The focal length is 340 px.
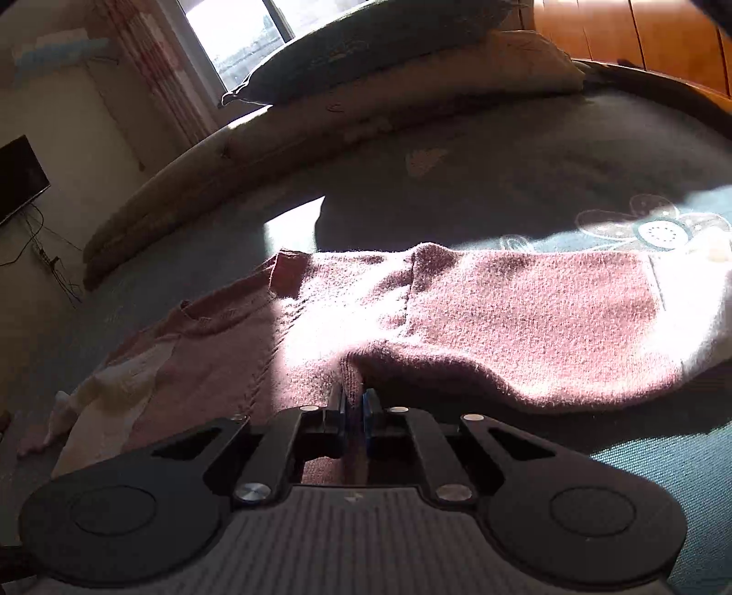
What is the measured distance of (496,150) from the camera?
0.34 meters

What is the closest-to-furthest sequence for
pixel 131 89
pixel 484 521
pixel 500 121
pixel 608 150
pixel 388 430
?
pixel 484 521 → pixel 388 430 → pixel 608 150 → pixel 500 121 → pixel 131 89

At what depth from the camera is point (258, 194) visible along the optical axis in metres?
0.62

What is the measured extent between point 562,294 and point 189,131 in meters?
2.78

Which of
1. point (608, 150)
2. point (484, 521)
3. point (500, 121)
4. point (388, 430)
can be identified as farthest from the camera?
point (500, 121)

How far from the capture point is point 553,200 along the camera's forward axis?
0.24 metres

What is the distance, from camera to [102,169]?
5.761 ft

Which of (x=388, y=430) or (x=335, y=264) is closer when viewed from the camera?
(x=388, y=430)

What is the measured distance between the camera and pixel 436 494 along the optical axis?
56 mm

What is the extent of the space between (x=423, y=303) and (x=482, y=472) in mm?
124

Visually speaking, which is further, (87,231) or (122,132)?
(122,132)

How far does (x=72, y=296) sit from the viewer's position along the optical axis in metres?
1.49

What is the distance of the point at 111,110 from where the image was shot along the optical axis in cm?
177.6

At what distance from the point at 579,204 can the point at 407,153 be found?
10.82 inches

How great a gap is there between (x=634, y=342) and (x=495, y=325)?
2.85 inches

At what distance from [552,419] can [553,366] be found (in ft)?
0.08

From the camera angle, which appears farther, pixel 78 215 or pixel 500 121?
pixel 78 215

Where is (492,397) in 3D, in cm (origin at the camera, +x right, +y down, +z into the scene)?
(5.9, 3.5, 13.5)

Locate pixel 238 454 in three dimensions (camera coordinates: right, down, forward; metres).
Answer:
(-0.028, 0.034, 0.075)

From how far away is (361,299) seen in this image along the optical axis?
0.22 meters

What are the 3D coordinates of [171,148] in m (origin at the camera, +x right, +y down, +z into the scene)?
(-1.473, -1.339, 2.213)

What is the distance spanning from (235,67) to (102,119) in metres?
1.10

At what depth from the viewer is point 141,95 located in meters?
1.89
